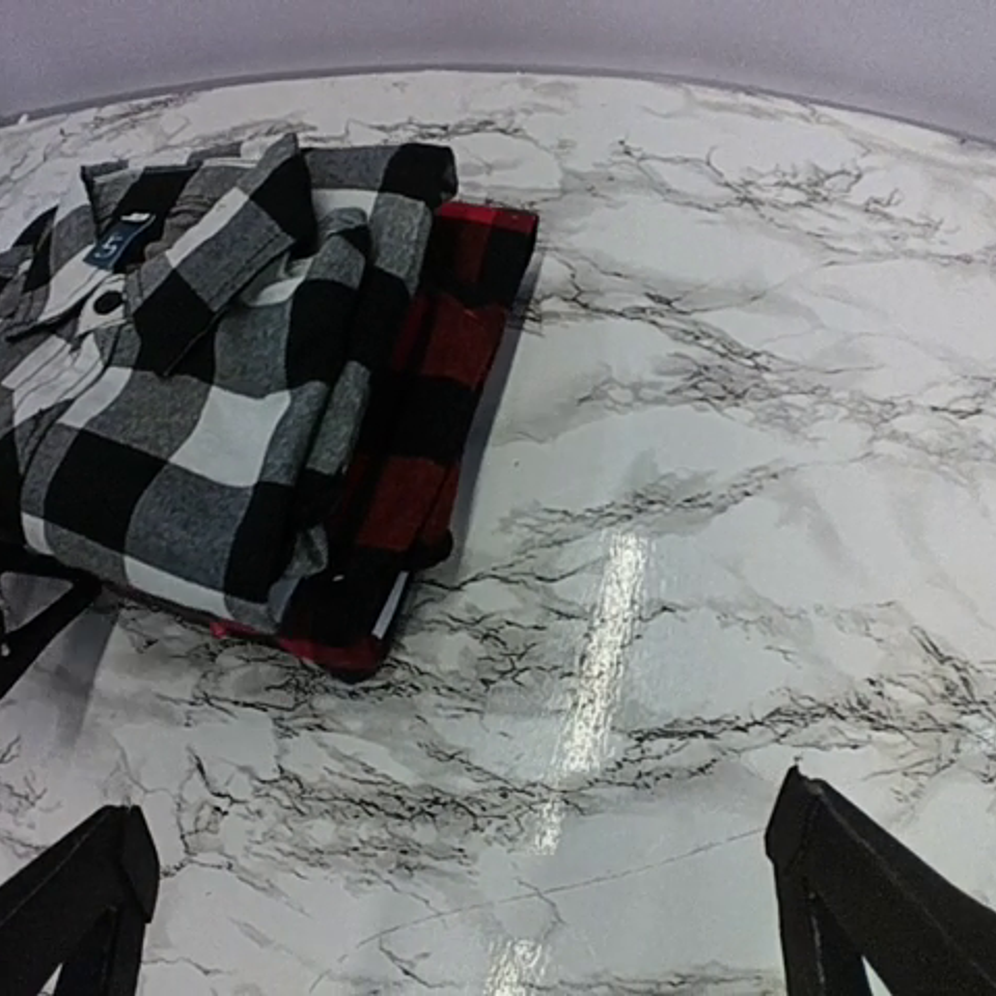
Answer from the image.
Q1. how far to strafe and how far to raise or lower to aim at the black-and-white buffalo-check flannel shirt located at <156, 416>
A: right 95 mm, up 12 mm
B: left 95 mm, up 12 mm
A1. B

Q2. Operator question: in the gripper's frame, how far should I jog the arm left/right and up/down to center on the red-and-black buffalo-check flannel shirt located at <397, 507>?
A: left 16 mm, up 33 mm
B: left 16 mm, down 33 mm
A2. B

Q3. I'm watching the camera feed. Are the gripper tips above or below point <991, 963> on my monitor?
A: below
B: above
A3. B

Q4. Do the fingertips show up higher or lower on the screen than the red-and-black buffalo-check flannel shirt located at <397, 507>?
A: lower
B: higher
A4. A

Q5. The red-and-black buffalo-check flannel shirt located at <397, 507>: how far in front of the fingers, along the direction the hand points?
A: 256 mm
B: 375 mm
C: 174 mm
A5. C

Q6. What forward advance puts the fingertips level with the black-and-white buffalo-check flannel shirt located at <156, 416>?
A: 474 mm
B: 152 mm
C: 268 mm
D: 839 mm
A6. B

